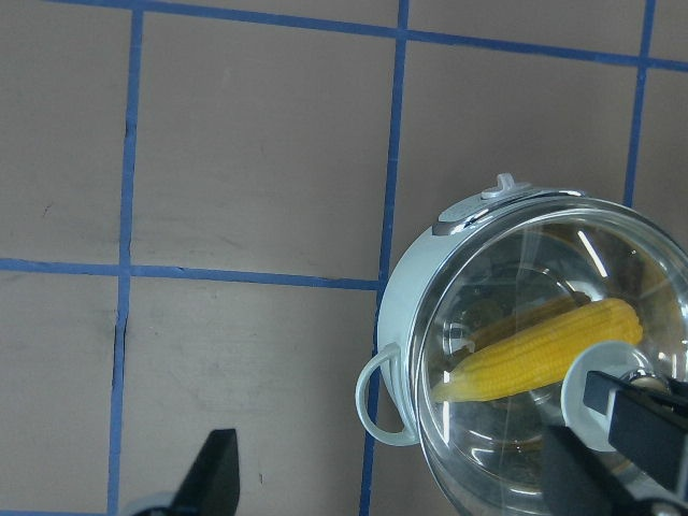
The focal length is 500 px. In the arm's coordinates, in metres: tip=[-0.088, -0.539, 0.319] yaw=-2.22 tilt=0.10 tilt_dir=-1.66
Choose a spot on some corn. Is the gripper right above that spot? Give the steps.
Corn: at (533, 359)
Going straight down, the gripper lands at: (332, 303)
Gap right in the image ≈ 0.156 m
Gap up in the image ≈ -0.036 m
Image right, in the arm's axes = (cos(yaw), sin(yaw)) = (cos(-2.22), sin(-2.22)) = (-0.605, -0.797)
Image up, in the arm's axes = (-sin(yaw), cos(yaw)) = (0.797, -0.605)
Move = gap right × image right + gap up × image up = 0.156 × (-0.605, -0.797) + (-0.036) × (0.797, -0.605) = (-0.123, -0.103) m
Goal = tip + move = (-0.088, -0.539) + (-0.123, -0.103) = (-0.211, -0.642) m
Distance to move = √((-0.123)² + (-0.103)²) = 0.160 m
Lined up (within 0.02 m)? 0.160 ≥ 0.02, so no
